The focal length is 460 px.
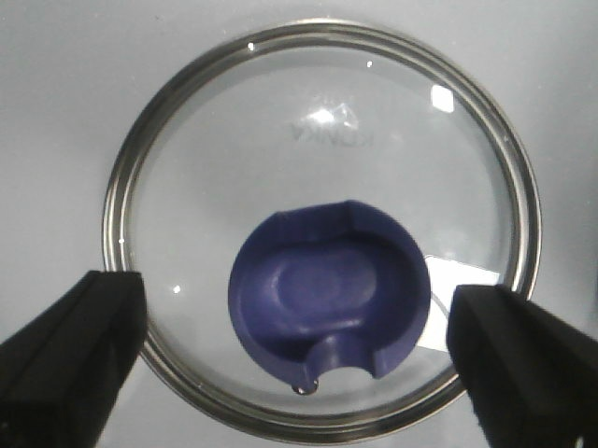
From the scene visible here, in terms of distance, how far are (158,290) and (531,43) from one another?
0.598 feet

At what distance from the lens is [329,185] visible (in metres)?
0.191

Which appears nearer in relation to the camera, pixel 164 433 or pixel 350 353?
pixel 350 353

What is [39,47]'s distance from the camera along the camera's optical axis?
0.599ft

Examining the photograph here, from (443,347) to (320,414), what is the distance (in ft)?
0.206

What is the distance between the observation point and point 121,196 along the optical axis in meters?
0.186

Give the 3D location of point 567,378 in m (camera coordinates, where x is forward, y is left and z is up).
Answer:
(0.074, -0.043, -0.028)

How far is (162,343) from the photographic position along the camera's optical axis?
0.194 metres

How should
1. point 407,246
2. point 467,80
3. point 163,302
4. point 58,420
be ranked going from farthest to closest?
point 163,302 → point 467,80 → point 407,246 → point 58,420

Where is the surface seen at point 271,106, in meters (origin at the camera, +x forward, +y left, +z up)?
(0.186, 0.012, 0.039)

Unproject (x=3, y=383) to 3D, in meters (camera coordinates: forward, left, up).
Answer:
(0.069, 0.044, -0.027)

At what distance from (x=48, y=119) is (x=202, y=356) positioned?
11.8 cm

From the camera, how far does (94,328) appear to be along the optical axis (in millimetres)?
83

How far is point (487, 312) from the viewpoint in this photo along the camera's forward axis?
94 mm

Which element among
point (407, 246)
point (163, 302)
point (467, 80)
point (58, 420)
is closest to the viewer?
point (58, 420)

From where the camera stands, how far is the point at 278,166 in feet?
0.622

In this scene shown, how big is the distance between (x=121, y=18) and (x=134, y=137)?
46 mm

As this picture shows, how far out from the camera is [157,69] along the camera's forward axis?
0.602ft

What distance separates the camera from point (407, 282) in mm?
140

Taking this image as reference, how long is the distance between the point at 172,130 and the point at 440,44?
0.368ft

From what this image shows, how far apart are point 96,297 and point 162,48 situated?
0.121 m

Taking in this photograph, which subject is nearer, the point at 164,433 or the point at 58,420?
the point at 58,420

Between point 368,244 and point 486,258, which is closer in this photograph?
point 368,244
